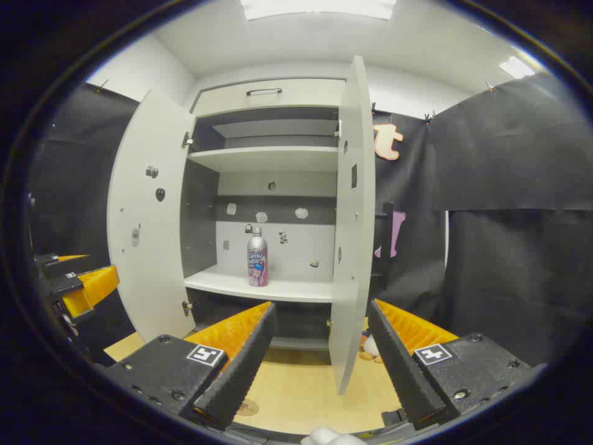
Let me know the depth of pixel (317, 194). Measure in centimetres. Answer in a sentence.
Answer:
The camera sees pixel (317, 194) at a depth of 71.4 centimetres.
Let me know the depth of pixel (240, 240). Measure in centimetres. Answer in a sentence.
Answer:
The camera sees pixel (240, 240) at a depth of 73.8 centimetres.
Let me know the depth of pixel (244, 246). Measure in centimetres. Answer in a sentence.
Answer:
The camera sees pixel (244, 246) at a depth of 73.8 centimetres.
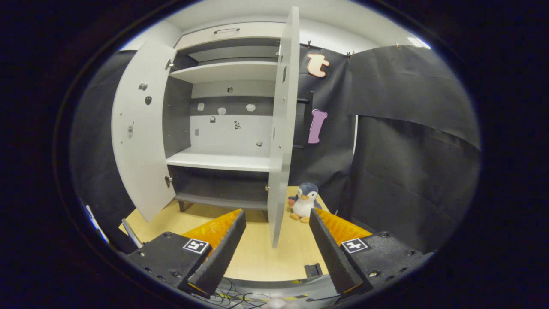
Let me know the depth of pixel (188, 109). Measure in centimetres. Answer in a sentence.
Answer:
The camera sees pixel (188, 109) at a depth of 58.2 centimetres.
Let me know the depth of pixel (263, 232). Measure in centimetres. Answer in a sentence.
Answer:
The camera sees pixel (263, 232) at a depth of 52.7 centimetres.
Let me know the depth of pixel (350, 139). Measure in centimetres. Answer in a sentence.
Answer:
The camera sees pixel (350, 139) at a depth of 92.1 centimetres.
